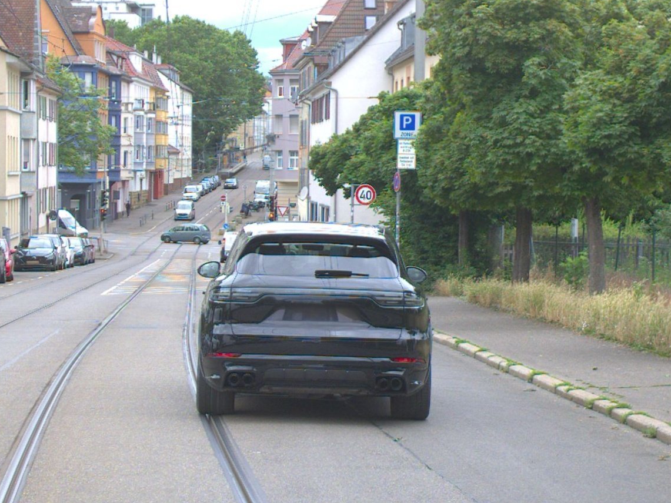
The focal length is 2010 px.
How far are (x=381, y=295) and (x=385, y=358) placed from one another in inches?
19.5

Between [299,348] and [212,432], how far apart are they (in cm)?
97

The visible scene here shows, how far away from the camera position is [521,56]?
32644 mm

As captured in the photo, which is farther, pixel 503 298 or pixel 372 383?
pixel 503 298

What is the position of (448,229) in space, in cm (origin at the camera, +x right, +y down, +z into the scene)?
(293, -56, 5224)

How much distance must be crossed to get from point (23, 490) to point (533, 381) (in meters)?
11.9

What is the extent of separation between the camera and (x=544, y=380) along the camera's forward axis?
23343 millimetres

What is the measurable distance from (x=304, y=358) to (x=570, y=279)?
26.5 meters

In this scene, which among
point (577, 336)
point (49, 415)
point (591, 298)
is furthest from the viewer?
point (591, 298)

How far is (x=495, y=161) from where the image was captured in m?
33.3

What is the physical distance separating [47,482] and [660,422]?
6.87 meters

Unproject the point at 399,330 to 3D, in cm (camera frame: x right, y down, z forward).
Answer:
(51, 63, 1605)

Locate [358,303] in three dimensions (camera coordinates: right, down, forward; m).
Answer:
(0.18, 0.41, 15.97)

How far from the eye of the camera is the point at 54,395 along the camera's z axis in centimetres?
1909

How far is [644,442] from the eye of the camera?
16.6 meters

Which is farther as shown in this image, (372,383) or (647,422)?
(647,422)

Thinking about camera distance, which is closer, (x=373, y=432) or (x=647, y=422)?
(x=373, y=432)

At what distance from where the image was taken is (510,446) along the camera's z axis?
15599 millimetres

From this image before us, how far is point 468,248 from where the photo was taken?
51.5 meters

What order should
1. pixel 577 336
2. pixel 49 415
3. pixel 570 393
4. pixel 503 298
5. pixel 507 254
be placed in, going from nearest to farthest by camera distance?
pixel 49 415
pixel 570 393
pixel 577 336
pixel 503 298
pixel 507 254

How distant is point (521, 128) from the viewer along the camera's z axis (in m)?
32.7

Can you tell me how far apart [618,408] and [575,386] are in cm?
258

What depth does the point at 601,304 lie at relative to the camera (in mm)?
32130
